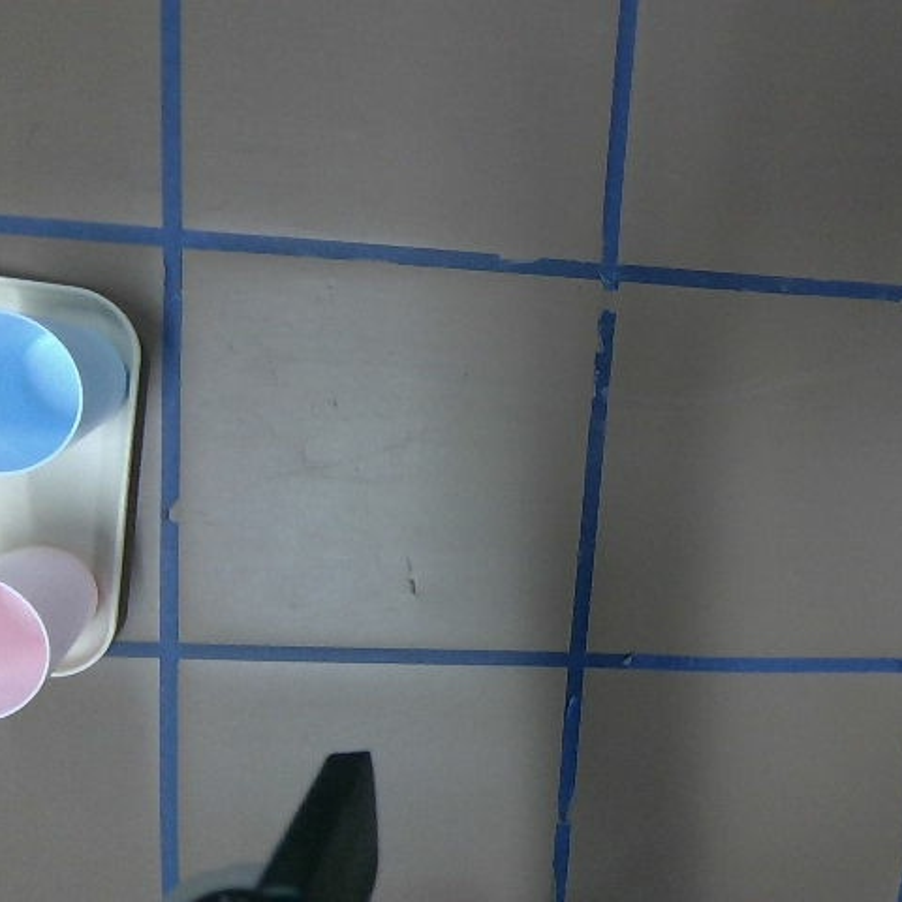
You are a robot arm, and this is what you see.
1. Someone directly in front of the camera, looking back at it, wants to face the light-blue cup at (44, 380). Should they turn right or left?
Right.
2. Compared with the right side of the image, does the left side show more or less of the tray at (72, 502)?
More.
